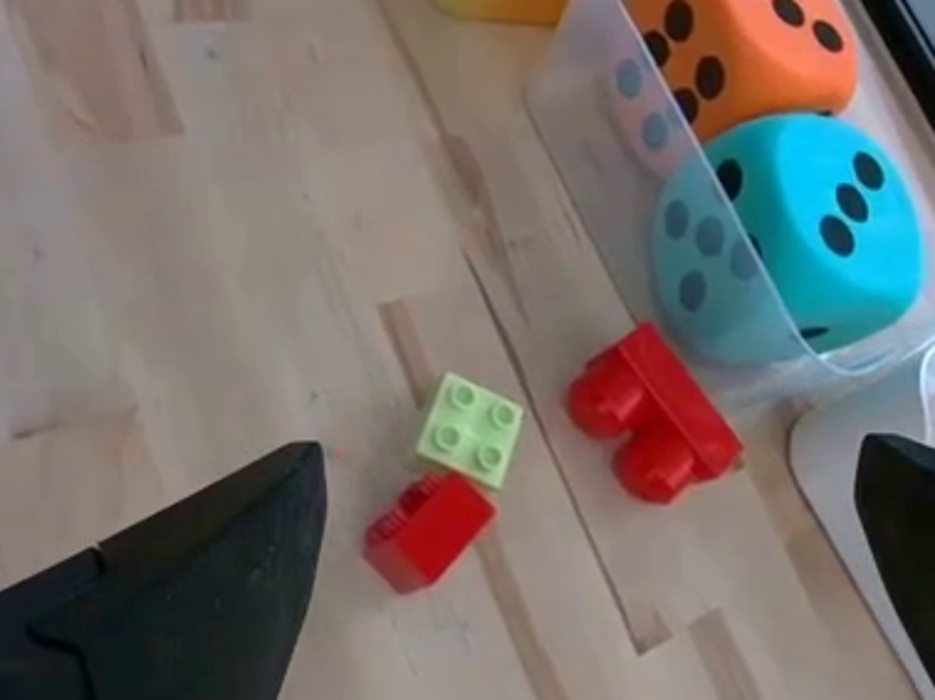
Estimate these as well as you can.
Suppose a camera move to centre the teal die at (817, 226) is too large. Which side of centre will the teal die at (817, 226) end up on, right or left?

Left.

Taking error as where the robot ended minus where it should be, in image x increasing rightward: if it should be at the orange die at (740, 18) but ended at the green block at (471, 421), is the error negative or positive?

Negative.

Would pushing the teal die at (817, 226) to the right, as seen from the camera, move it toward the green block at (471, 421)?

No.

If you flipped this picture across its horizontal axis, on which side of the small red block at (421, 535) would the orange die at (740, 18) be: left or right?

Right.

Which direction in the picture, right or left, would the small red block at (421, 535) travel if it were pushed directly away from the gripper?

Left.

